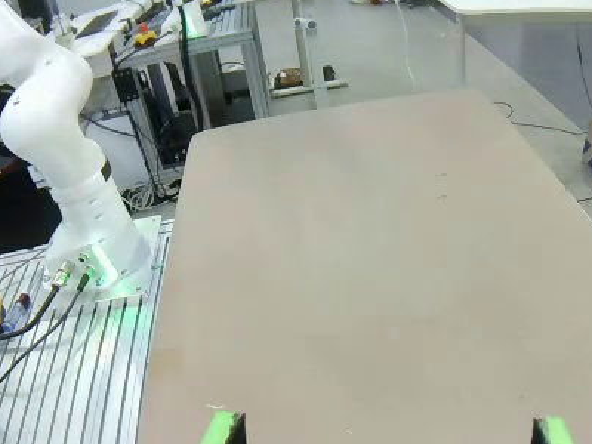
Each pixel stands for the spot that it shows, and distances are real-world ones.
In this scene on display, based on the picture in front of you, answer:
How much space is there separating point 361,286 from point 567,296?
0.830ft

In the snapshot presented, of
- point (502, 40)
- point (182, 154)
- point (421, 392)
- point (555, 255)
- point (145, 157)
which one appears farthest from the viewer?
point (502, 40)

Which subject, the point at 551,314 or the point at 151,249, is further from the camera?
the point at 151,249

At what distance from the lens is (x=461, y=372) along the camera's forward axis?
0.517 meters

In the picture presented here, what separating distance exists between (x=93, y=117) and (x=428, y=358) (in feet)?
7.616

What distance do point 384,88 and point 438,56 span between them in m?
0.656

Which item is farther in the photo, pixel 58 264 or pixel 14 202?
pixel 14 202

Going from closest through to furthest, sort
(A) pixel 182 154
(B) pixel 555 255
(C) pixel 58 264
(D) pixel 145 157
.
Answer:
(B) pixel 555 255 → (C) pixel 58 264 → (D) pixel 145 157 → (A) pixel 182 154

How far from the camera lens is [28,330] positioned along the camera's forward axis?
0.890 m

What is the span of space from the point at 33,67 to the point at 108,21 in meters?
2.159

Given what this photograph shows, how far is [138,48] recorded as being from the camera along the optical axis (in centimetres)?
224.5

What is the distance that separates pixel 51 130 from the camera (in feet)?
2.409

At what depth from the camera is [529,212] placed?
0.708 meters

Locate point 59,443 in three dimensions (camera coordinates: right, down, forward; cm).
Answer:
(-35.9, 31.8, 69.2)

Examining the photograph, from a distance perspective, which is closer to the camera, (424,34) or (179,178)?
(179,178)

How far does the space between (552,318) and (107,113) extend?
233.3 cm

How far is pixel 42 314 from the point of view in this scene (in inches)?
34.15

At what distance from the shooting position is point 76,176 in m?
0.838

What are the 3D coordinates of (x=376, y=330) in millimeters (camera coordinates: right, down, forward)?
(90, 122, 584)

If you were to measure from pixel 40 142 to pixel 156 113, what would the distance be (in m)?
1.992

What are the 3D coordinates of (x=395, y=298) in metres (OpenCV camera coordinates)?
(0.118, 0.090, 0.620)

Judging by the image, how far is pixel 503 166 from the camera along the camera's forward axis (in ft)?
2.653

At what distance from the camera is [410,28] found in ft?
13.957
